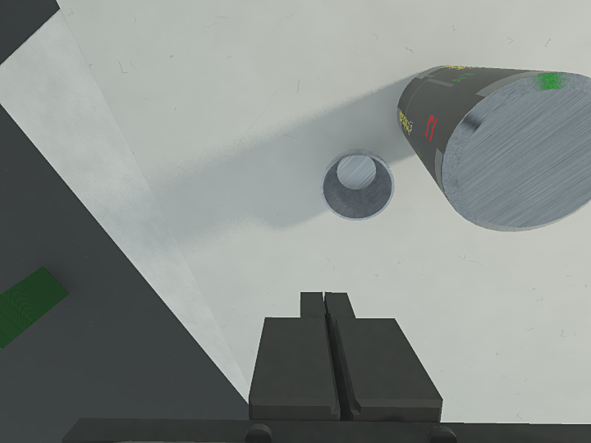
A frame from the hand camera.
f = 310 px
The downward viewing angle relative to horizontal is 61 degrees.
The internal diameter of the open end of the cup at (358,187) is 4.6 cm.
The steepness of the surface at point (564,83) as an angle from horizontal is 45 degrees.
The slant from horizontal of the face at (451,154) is 45 degrees.
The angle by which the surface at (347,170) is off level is 0 degrees.
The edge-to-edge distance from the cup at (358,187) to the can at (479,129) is 1.8 cm.
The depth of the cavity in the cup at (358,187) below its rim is 3.6 cm.
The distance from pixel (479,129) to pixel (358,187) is 15.3 cm.
